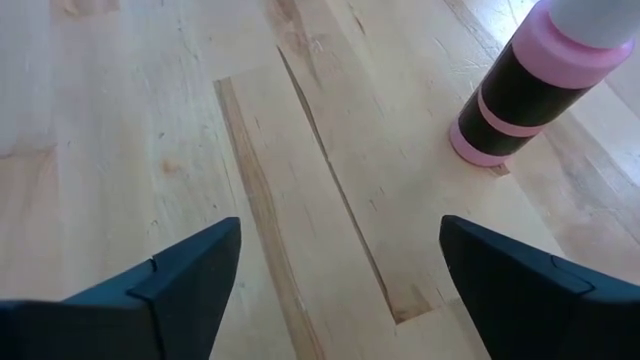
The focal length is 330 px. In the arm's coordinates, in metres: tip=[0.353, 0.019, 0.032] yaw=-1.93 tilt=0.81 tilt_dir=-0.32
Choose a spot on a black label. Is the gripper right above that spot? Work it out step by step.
Black label: pixel (520, 92)
Where the gripper would land: (345, 259)
Gap right in the image ≈ 0.066 m
Gap up in the image ≈ 0.050 m
Image right, in the arm's axes = (cos(yaw), sin(yaw)) = (cos(-1.93), sin(-1.93)) = (-0.352, -0.936)
Image up, in the arm's axes = (-sin(yaw), cos(yaw)) = (0.936, -0.352)
Move = gap right × image right + gap up × image up = 0.066 × (-0.352, -0.936) + 0.050 × (0.936, -0.352) = (0.024, -0.079) m
New position = tip + move = (0.353, 0.019) + (0.024, -0.079) = (0.377, -0.060) m
Distance to move = √(0.024² + (-0.079)²) = 0.083 m
Lined up (within 0.02 m)? 0.083 ≥ 0.02, so no
